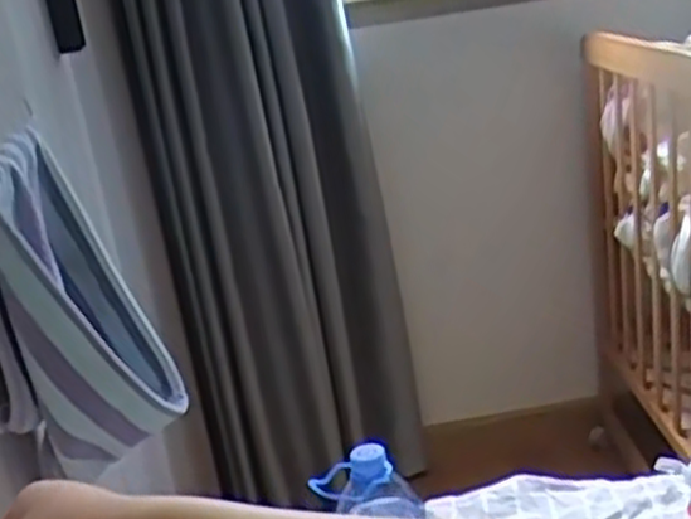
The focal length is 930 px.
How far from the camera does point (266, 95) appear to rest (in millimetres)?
1630

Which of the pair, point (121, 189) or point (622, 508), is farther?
point (121, 189)

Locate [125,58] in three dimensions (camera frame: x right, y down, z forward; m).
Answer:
(-0.376, -0.343, 1.607)

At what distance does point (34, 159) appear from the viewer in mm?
918

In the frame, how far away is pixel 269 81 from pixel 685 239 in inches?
29.36

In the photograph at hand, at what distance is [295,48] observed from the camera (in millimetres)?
1626

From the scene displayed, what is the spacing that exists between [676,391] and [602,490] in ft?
1.860

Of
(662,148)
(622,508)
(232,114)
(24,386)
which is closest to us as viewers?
(24,386)

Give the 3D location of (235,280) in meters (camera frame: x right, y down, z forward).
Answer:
(-0.203, 0.038, 1.731)

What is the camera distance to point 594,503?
3.678ft

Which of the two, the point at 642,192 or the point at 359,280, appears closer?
the point at 642,192

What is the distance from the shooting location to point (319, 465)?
6.036ft

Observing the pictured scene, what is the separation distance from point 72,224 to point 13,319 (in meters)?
0.197

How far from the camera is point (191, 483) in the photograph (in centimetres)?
176.3

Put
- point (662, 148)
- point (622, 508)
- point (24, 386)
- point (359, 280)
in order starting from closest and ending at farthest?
point (24, 386)
point (622, 508)
point (662, 148)
point (359, 280)

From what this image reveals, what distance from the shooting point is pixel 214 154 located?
1665 mm

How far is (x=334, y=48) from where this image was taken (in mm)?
1657

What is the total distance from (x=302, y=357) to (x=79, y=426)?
950 millimetres

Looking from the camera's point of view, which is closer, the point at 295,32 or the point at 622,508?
the point at 622,508

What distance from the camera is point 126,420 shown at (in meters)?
0.869

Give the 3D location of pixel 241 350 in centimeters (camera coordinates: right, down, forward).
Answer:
(-19.7, 17.3, 176.7)

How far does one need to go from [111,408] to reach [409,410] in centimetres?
118.2

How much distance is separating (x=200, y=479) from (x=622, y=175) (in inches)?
38.36
